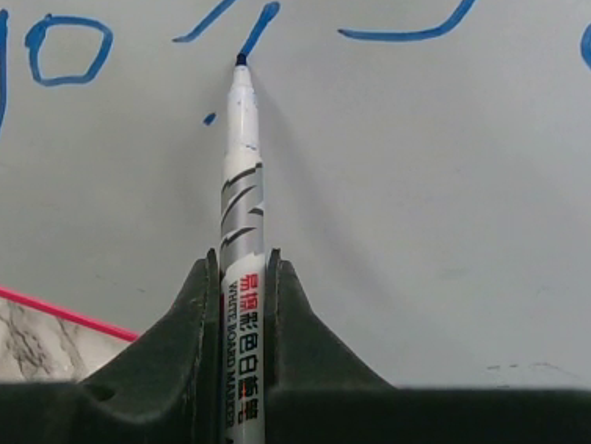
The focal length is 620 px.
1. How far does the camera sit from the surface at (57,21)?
16 cm
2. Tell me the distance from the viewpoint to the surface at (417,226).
19 cm
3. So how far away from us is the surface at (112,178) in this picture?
20 cm
